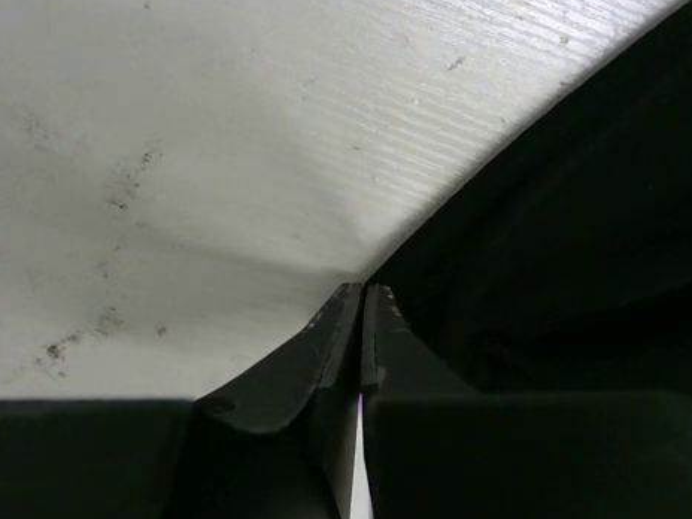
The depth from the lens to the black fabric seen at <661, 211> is 154 mm.
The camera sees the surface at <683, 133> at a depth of 147 mm.
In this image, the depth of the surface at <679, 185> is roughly 152 mm.
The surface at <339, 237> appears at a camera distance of 152 mm.
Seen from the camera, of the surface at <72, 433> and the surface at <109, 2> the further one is the surface at <109, 2>.
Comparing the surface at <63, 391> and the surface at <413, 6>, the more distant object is the surface at <63, 391>.
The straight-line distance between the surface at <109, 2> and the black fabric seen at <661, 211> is 147 mm.
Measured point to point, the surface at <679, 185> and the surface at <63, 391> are 174 mm apart.
